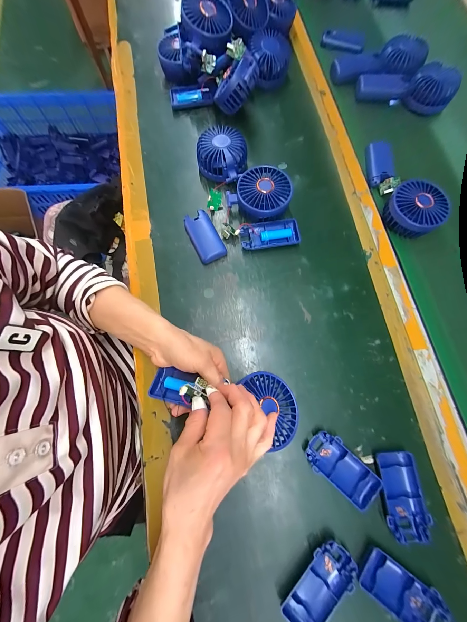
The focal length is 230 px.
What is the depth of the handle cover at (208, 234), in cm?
37.7
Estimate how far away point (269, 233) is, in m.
0.370
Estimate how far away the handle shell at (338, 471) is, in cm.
30.0
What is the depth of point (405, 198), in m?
0.372
